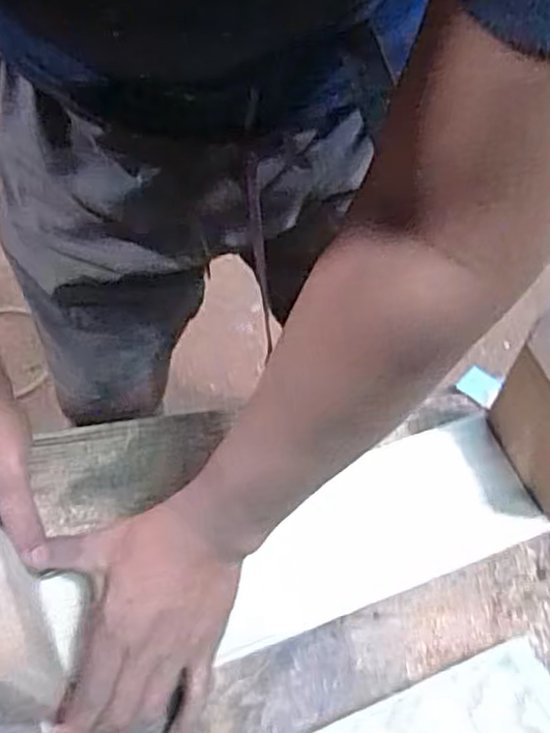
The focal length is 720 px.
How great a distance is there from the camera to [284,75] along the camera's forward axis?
446 mm

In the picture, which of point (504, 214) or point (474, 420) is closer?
point (504, 214)

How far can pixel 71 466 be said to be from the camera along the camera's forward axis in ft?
1.865

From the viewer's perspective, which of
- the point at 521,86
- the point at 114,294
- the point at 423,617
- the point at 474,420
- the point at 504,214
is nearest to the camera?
the point at 521,86

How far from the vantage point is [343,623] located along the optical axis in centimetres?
49.7

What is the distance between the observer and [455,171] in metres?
0.256

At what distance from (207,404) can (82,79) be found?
91.9 centimetres

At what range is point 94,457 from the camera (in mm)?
570

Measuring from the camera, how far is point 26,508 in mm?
445

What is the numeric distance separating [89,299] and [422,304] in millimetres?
438

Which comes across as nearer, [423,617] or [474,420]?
[423,617]

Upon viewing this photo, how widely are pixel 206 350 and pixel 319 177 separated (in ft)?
2.943

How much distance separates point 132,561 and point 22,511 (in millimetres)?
75

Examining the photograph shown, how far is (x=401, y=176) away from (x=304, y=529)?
0.321 metres

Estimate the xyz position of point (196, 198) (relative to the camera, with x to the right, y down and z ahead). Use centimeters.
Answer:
(-5.6, -11.9, 54.4)

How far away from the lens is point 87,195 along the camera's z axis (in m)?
0.564

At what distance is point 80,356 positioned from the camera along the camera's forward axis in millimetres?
694

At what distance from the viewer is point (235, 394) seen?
4.560 feet

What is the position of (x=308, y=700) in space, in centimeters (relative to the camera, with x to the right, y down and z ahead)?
(2.3, 22.6, 46.5)

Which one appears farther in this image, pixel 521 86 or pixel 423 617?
pixel 423 617

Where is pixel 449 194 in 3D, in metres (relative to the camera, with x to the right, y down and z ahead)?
(0.061, -0.059, 0.262)

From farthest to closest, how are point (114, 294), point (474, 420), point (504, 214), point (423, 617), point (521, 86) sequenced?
point (114, 294), point (474, 420), point (423, 617), point (504, 214), point (521, 86)

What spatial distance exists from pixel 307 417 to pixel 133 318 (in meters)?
0.365
